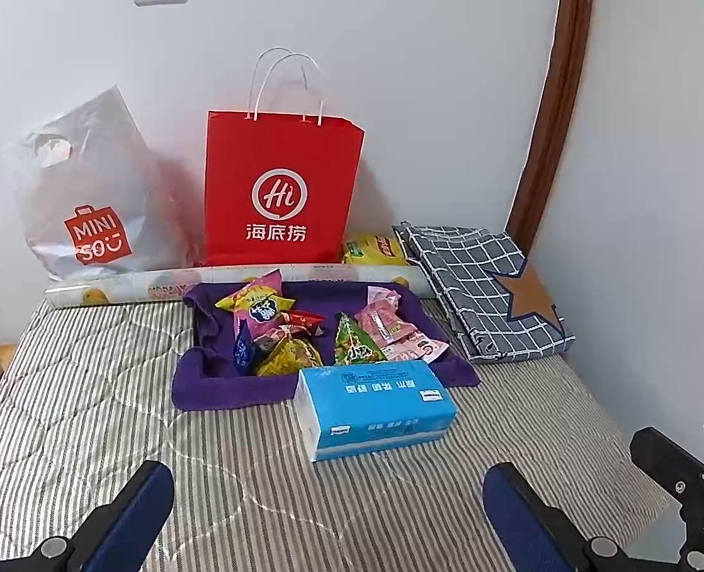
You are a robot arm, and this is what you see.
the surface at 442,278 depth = 62.6 cm
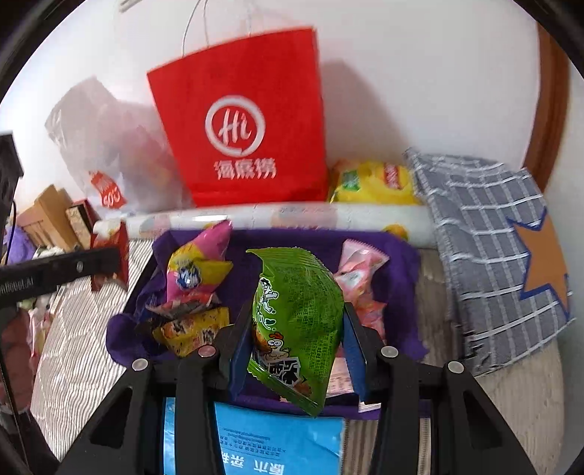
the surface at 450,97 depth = 26.9 cm
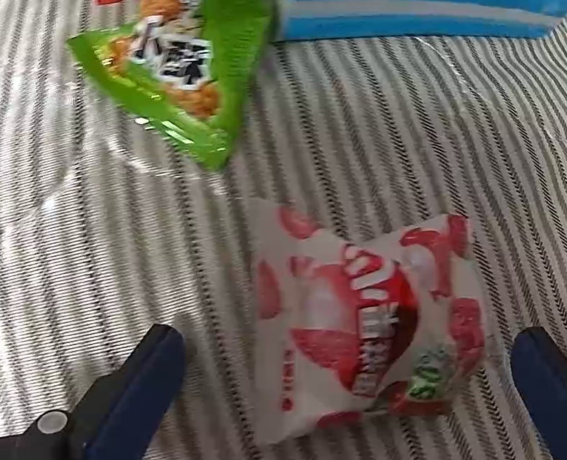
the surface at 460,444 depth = 12.3 cm
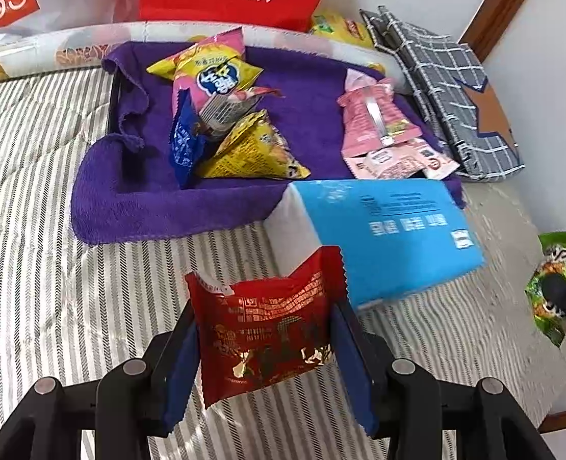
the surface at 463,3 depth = 47.0 cm
